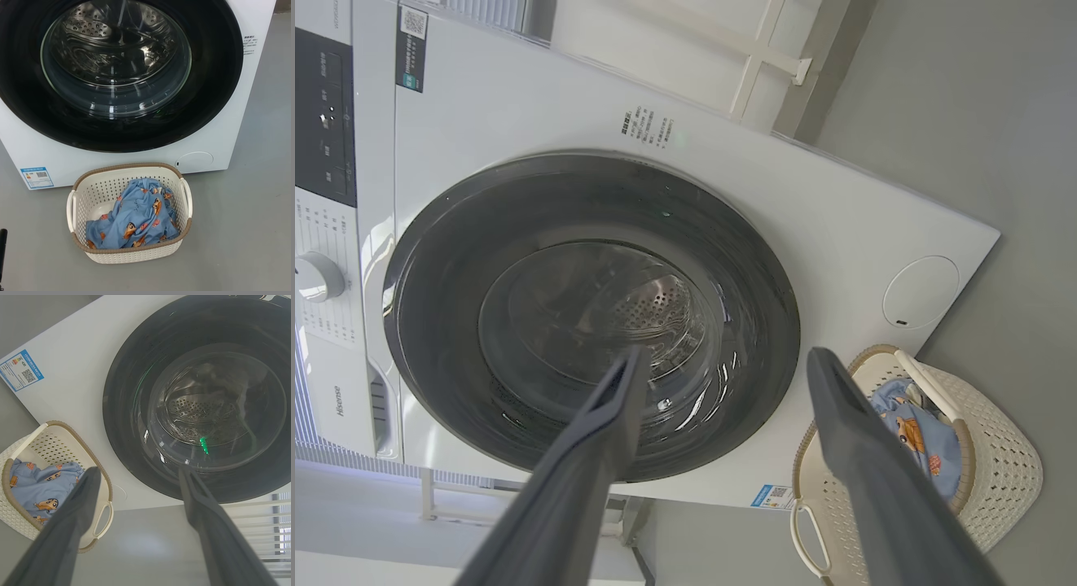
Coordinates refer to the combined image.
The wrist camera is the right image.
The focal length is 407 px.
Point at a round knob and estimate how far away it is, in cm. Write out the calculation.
Position in the image: (314, 277)
Edges: (307, 252), (324, 301)
Size in pixels = sqrt((324 - 307)**2 + (301 - 252)**2) = 52 px
Real size ~ 5.5 cm
Distance from the camera = focal length * real size / size in pixels = 407 * 5.5 / 52 = 43.0 cm
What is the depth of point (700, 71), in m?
1.140
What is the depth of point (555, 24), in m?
1.124
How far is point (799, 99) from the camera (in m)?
1.116
